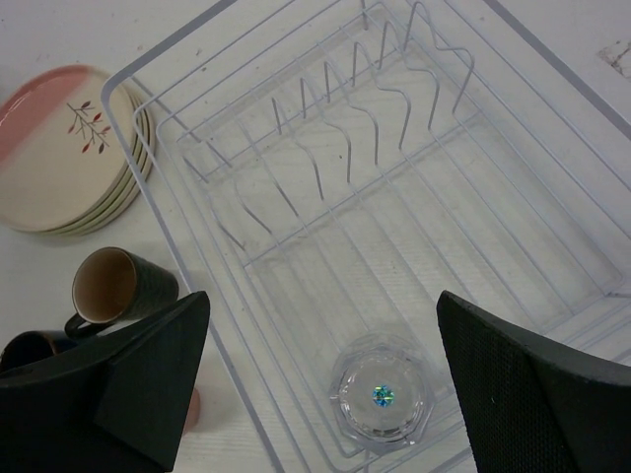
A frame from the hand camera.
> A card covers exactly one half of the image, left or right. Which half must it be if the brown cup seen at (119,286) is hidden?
left
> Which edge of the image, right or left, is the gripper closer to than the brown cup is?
right
